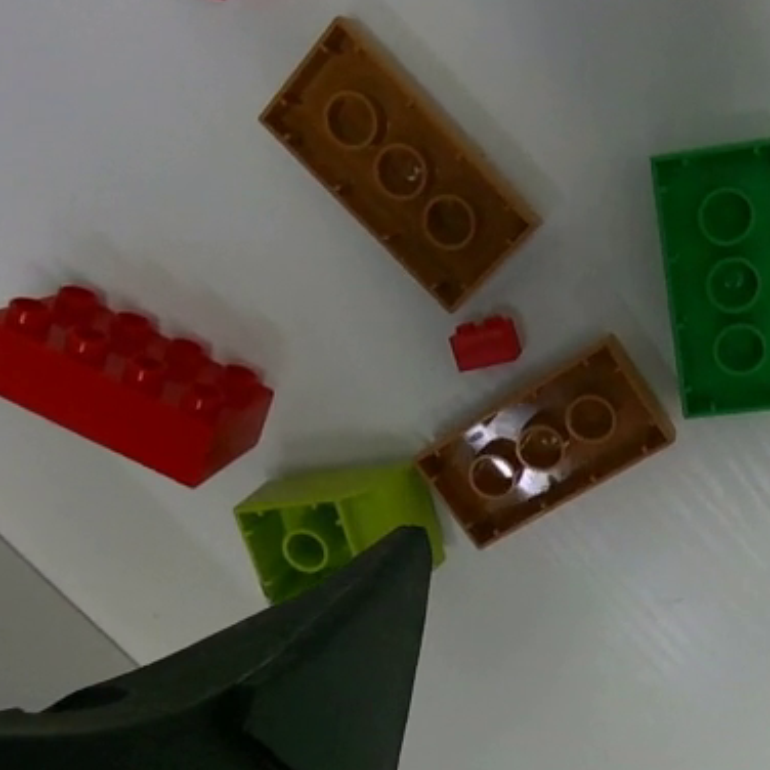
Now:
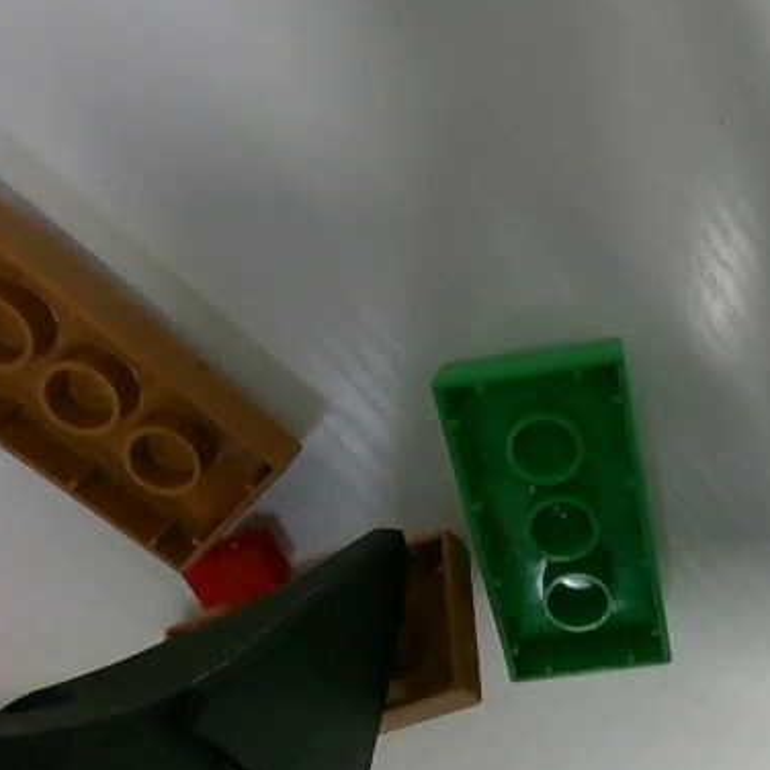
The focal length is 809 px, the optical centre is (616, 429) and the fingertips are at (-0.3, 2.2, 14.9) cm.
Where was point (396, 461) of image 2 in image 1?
[610, 237]
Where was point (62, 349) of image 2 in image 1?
[395, 133]
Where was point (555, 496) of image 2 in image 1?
[732, 256]
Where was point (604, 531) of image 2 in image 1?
[764, 289]
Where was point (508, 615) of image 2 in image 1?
[686, 354]
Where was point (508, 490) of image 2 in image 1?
[698, 247]
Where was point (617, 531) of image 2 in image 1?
out of view
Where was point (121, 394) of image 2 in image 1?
[429, 169]
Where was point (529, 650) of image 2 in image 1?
[699, 390]
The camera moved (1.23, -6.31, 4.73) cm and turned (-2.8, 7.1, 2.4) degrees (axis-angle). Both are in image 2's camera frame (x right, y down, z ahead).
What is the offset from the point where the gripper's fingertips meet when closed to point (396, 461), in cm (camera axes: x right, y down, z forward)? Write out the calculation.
In image 1: (610, 237)
Lens distortion: small
Without the rotation = (610, 237) rotated by (2.8, -7.1, -2.4) degrees = (499, 195)
Shift in y = 195 - 461 = -266 px
Pixels from centre = 195 - 429 = -234 px
Depth = (focal length * move down - pixels from centre * move ahead) / shift = (809 * (-6.31) - (-234) * 4.73) / (-266) = (-5104.79 - (-1106.82)) / (-266) = -3997.97 / (-266) = 15.0 cm
Right of the camera = (x - centre x) * depth / focal length = (396 - 616) * 15.0 / 809 = -4.1 cm
Down from the camera = (y - centre y) * depth / focal length = (461 - 429) * 15.0 / 809 = 0.6 cm
From the fingertips = (right, down, depth) - fingertips = (-4.1, 0.6, 15.0) - (-0.3, 2.2, 14.9) = (-3.8, -1.6, 0.1) cm
If I closed now, would that point be between the fingertips? maybe
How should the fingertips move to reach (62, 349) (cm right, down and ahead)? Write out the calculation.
In image 1: (395, 133)
Lens distortion: small
Without the rotation = (395, 133) rotated by (2.8, -7.1, -2.4) degrees = (263, 85)
Shift in y = 85 - 349 = -264 px
Pixels from centre = 85 - 429 = -344 px
Depth = (focal length * move down - pixels from centre * move ahead) / shift = (809 * (-6.31) - (-344) * 4.73) / (-264) = (-5104.79 - (-1627.12)) / (-264) = -3477.67 / (-264) = 13.2 cm
Right of the camera = (x - centre x) * depth / focal length = (62 - 616) * 13.2 / 809 = -9.0 cm
Down from the camera = (y - centre y) * depth / focal length = (349 - 429) * 13.2 / 809 = -1.3 cm
From the fingertips = (right, down, depth) - fingertips = (-9.0, -1.3, 13.2) - (-0.3, 2.2, 14.9) = (-8.7, -3.5, -1.7) cm
If I closed now, would that point be between the fingertips? no
